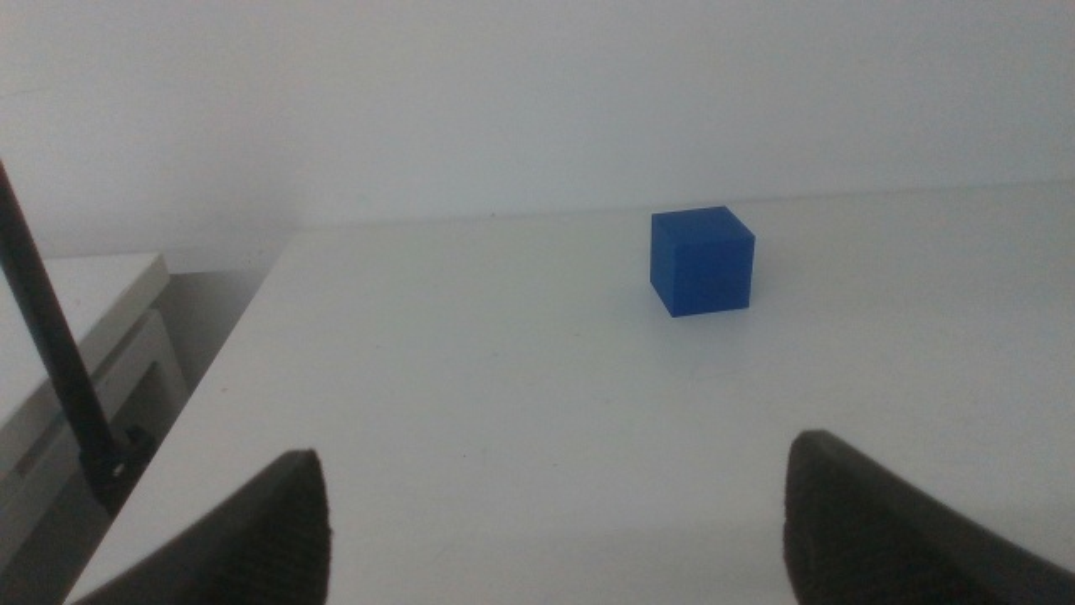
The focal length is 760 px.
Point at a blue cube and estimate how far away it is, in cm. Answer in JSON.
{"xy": [701, 259], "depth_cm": 46.5}
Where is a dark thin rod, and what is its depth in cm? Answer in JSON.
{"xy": [59, 360], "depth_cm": 45.0}
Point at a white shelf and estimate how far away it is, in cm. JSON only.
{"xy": [101, 320], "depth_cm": 53.5}
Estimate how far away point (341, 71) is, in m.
0.565
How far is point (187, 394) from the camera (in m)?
0.684
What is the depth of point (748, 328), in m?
0.462
